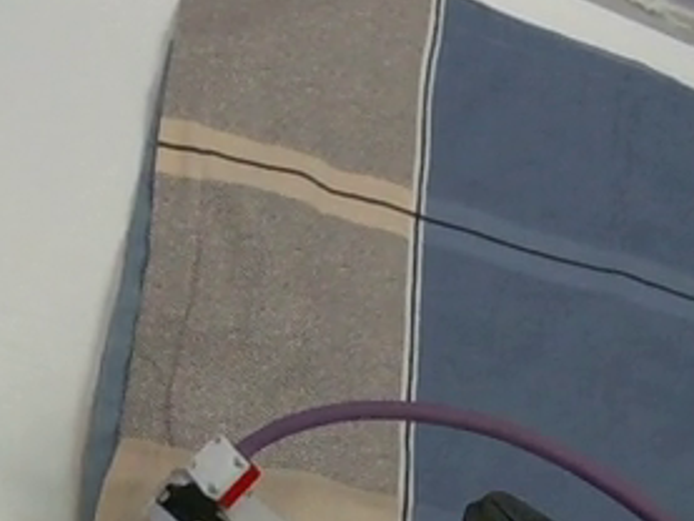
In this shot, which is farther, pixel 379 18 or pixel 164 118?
pixel 379 18

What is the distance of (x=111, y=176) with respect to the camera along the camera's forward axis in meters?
0.479

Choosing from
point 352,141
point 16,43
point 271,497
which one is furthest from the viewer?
point 352,141

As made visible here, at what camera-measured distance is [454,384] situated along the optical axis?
0.504 metres

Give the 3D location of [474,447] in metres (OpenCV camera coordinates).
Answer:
(0.064, 0.094, 0.492)

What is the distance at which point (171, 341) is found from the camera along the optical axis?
45.1 cm

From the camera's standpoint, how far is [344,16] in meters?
0.567

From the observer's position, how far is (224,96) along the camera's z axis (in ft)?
1.691

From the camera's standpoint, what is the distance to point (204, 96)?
51.0cm

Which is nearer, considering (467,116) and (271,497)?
(271,497)

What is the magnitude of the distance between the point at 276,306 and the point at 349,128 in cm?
11.6

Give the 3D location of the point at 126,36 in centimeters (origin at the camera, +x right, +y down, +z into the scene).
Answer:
(-11.3, -11.3, 51.2)

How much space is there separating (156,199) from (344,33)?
0.503 ft

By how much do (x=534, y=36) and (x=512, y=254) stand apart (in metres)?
0.147

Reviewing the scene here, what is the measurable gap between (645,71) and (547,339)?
0.669 ft

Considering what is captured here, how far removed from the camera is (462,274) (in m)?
0.534

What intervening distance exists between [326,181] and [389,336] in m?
0.088

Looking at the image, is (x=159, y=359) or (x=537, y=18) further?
(x=537, y=18)

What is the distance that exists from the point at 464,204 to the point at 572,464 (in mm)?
152

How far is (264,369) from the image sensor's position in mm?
462

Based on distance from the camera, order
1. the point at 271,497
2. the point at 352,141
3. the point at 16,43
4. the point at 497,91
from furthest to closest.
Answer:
the point at 497,91 > the point at 352,141 > the point at 16,43 > the point at 271,497

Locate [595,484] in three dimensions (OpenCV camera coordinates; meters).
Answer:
(0.127, 0.116, 0.505)

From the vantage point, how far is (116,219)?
472mm
